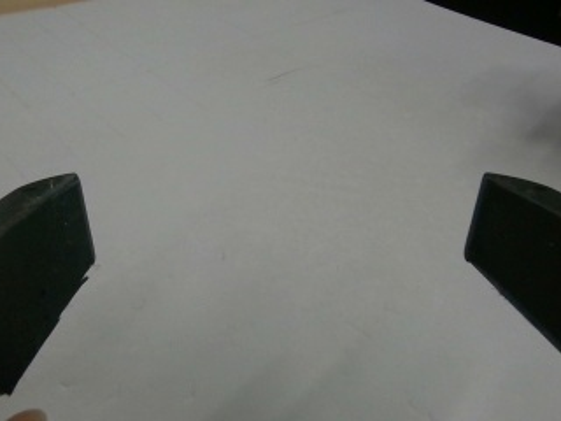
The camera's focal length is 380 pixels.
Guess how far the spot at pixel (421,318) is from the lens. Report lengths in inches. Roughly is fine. ~7 in
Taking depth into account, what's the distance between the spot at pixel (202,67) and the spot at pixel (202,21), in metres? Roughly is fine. ~0.09 m
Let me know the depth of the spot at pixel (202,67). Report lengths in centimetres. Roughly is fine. ~30 cm
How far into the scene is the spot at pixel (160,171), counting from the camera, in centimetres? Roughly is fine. ~21 cm
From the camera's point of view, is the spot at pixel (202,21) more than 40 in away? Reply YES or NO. NO
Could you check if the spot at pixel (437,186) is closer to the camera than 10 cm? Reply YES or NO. NO
